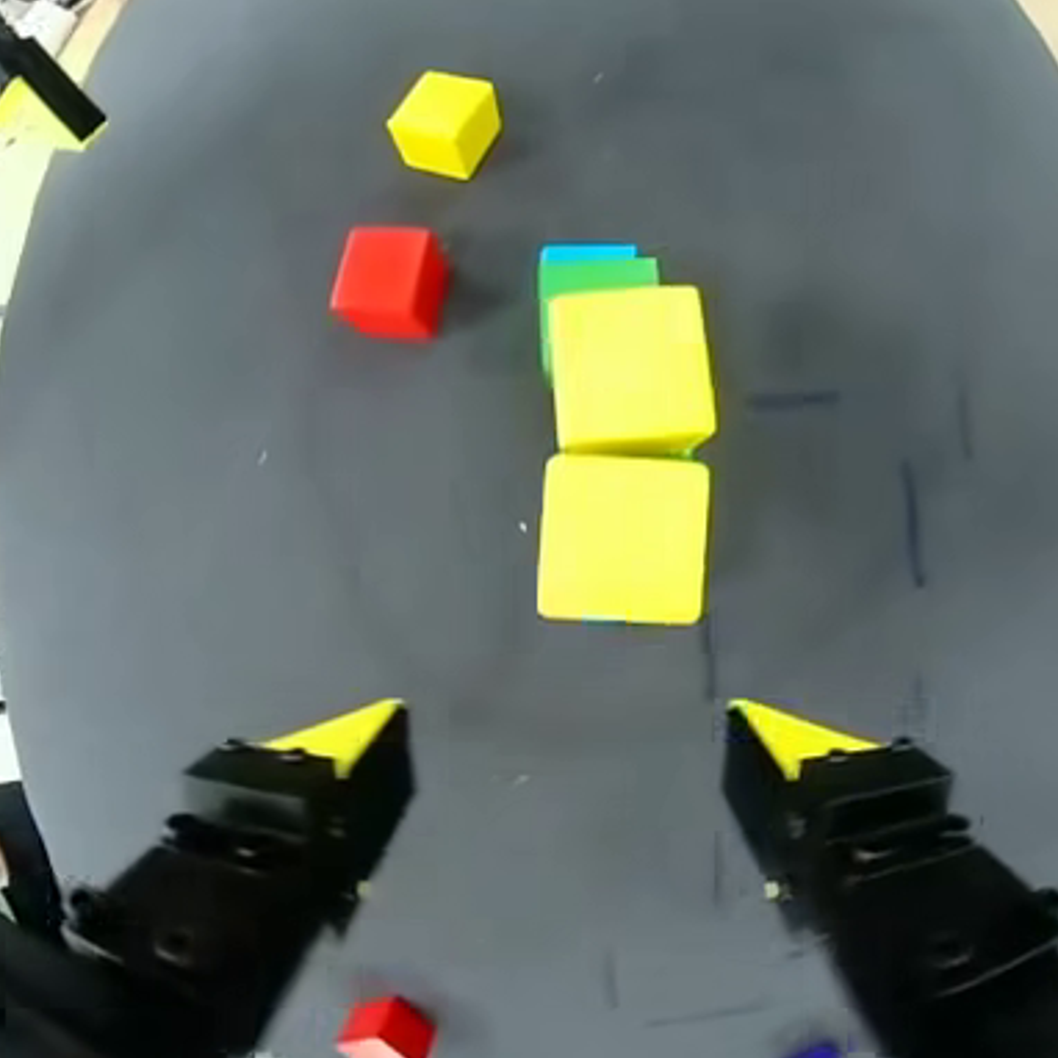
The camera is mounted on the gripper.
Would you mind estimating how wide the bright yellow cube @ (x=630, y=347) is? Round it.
Measured across, the bright yellow cube @ (x=630, y=347) comes to 3 centimeters.
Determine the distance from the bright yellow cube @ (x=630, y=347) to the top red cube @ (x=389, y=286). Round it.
The distance from the bright yellow cube @ (x=630, y=347) to the top red cube @ (x=389, y=286) is 10 centimeters.
